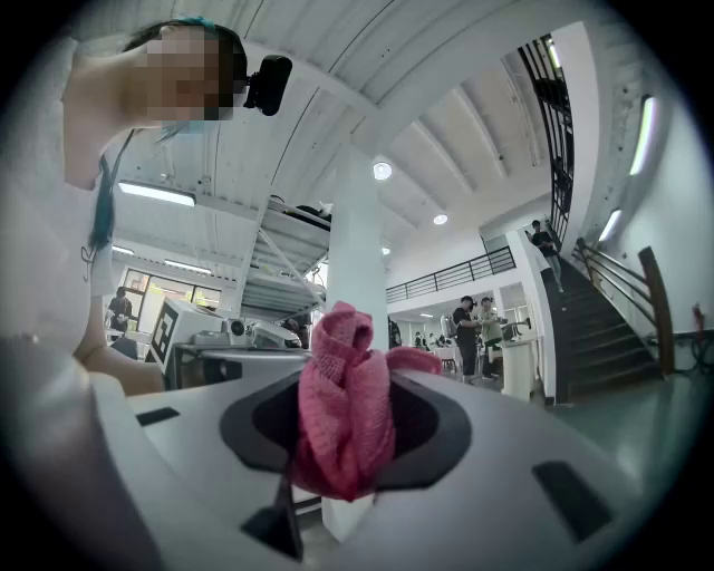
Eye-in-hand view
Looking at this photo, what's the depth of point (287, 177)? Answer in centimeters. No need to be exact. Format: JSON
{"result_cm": 168}
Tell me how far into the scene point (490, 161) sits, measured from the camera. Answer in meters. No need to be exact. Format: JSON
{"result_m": 3.99}
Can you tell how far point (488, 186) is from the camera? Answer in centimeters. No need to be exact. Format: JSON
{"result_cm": 498}
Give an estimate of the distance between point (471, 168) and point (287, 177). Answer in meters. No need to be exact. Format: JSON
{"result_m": 6.20}
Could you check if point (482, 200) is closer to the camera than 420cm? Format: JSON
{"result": false}
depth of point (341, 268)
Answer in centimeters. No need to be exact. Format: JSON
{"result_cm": 82}
